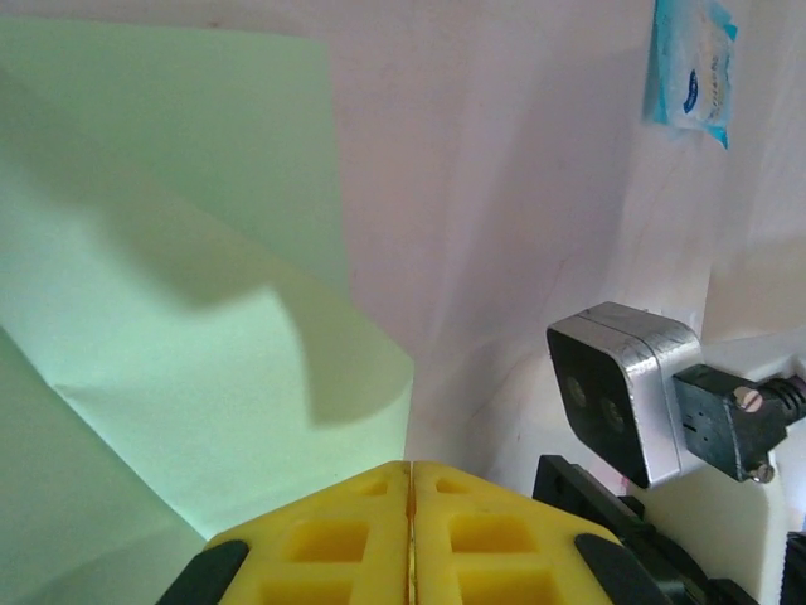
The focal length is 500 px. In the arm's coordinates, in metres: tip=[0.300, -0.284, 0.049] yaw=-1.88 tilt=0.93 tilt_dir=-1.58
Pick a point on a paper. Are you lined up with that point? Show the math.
Paper: at (224, 372)
Spot straight below the gripper: (299, 438)
Offset right in the image ≈ -0.016 m
Offset up in the image ≈ 0.021 m
Image right, in the arm's axes = (cos(yaw), sin(yaw)) = (cos(-1.88), sin(-1.88)) = (-0.304, -0.953)
Image up, in the arm's axes = (-sin(yaw), cos(yaw)) = (0.953, -0.304)
Move = offset right · image right + offset up · image up = -0.016 · (-0.304, -0.953) + 0.021 · (0.953, -0.304) = (0.025, 0.009) m
Target = tip + move = (0.300, -0.284) + (0.025, 0.009) = (0.325, -0.275) m
Length of the move = √(0.025² + 0.009²) = 0.027 m
Lined up (within 0.02 m)? 0.027 ≥ 0.02, so no
